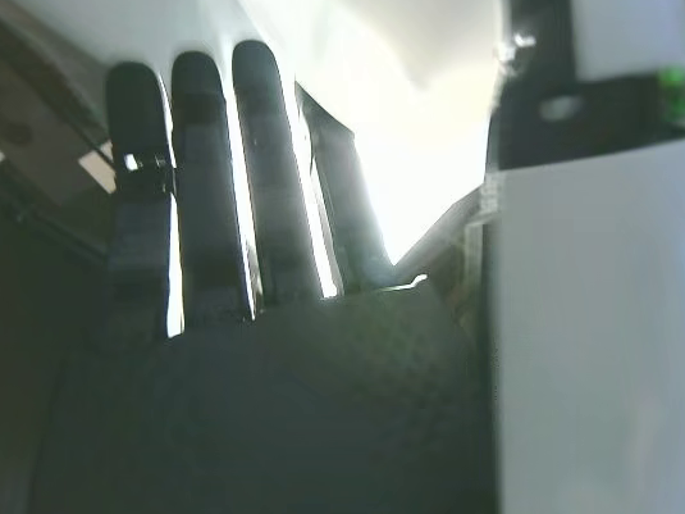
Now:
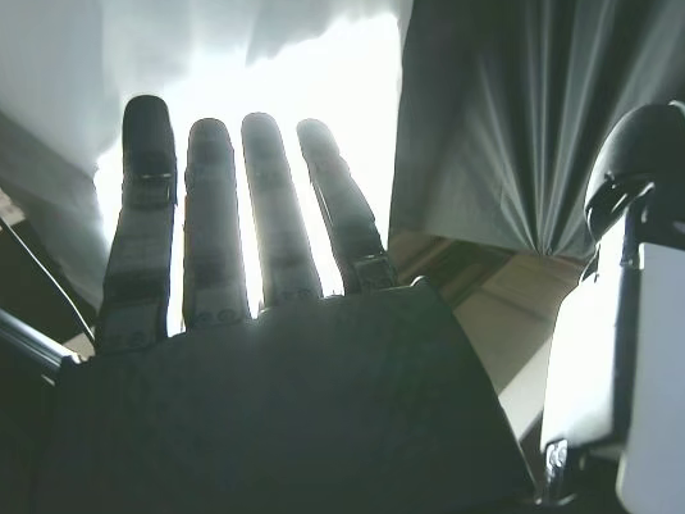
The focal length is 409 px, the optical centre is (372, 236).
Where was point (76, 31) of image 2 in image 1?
[177, 2]
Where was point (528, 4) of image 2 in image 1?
out of view
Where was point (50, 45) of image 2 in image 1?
[156, 21]
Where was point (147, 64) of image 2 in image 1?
[246, 27]
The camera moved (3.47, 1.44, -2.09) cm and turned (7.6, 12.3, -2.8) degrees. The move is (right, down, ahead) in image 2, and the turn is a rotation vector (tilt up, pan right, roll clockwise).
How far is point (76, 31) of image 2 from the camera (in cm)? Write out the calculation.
Match in image 1: (177, 2)
Lens distortion: too large to triangulate
Estimated depth ≈ 43.7 cm
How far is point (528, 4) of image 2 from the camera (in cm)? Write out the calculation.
Match in image 1: out of view, so can't triangulate
Estimated depth ≈ 111.5 cm
